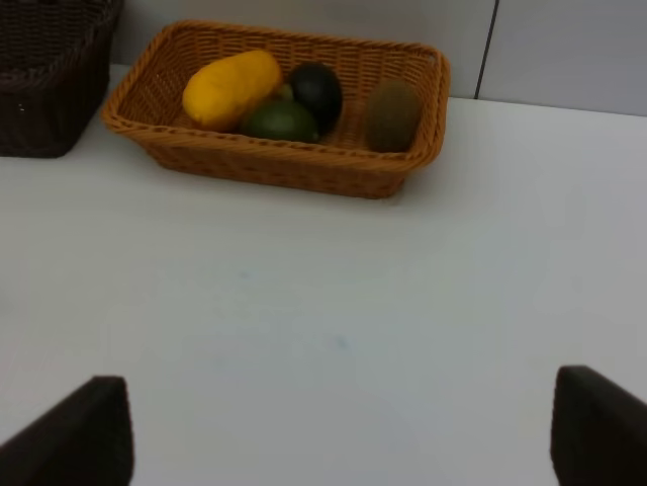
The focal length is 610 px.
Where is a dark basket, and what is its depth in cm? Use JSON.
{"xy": [55, 41], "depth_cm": 67.4}
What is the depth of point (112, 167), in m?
0.58
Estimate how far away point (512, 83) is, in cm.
65.9
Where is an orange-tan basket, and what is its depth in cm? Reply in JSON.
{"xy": [143, 110], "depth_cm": 57.9}
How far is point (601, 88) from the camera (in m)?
0.65
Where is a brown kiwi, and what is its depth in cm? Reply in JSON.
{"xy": [394, 106], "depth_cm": 56.0}
